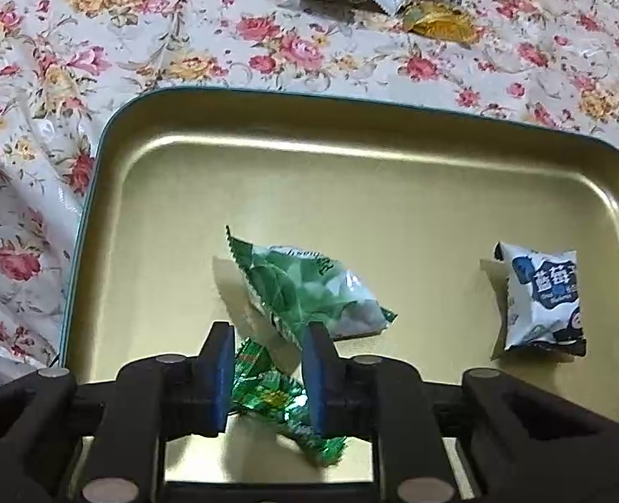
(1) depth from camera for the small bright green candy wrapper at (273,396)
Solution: Approx. 20.7 centimetres.
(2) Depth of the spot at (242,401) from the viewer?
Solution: Approx. 20.8 centimetres.
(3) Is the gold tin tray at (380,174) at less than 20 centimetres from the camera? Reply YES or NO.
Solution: NO.
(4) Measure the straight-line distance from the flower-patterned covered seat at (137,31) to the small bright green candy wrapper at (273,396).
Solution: Approx. 24.0 centimetres.
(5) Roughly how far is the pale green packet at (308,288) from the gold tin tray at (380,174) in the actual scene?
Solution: Approx. 9.8 centimetres.
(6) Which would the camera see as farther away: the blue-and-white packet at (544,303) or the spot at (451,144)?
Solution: The spot at (451,144).
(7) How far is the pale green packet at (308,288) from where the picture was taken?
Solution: Approx. 21.6 centimetres.
